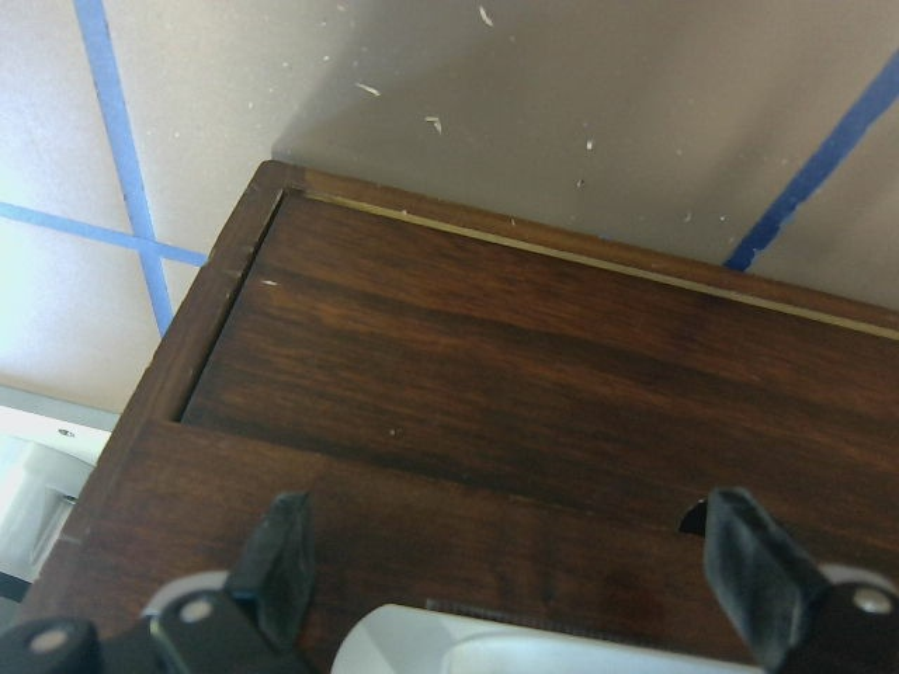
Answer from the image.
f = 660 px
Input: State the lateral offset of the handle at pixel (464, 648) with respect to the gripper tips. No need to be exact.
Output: 1 cm to the left, roughly.
